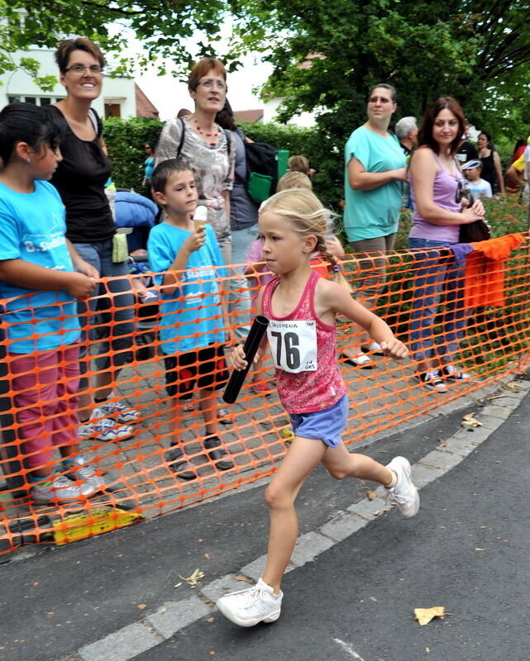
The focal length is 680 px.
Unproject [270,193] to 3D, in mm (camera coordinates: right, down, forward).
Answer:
(46, -1098, 5461)

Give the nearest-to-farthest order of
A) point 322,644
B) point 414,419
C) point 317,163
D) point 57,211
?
1. point 322,644
2. point 57,211
3. point 414,419
4. point 317,163

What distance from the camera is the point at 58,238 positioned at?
11.3 feet

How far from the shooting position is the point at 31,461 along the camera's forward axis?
11.4ft

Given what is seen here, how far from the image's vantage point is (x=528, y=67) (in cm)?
1486

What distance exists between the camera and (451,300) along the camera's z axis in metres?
5.62

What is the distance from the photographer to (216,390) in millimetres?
4266

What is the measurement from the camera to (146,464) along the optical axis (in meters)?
4.07

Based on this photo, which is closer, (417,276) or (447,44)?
(417,276)

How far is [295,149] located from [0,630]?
1261 centimetres

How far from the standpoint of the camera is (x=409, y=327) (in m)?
5.66

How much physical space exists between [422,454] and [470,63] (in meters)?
9.25

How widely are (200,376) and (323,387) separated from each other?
1.27 meters

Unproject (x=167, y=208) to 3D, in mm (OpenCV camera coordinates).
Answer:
(-589, -737, 4113)

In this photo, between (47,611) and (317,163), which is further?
(317,163)

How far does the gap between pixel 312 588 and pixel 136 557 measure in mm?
847

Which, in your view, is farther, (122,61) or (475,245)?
(122,61)

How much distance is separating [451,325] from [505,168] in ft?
52.4

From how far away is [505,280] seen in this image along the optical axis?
6.20 meters

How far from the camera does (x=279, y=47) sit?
1321 centimetres

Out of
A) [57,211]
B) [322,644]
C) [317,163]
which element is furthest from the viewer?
[317,163]

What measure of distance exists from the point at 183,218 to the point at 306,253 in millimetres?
1373

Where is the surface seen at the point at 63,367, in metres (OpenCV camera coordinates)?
(-1.04, 0.19, 3.50)
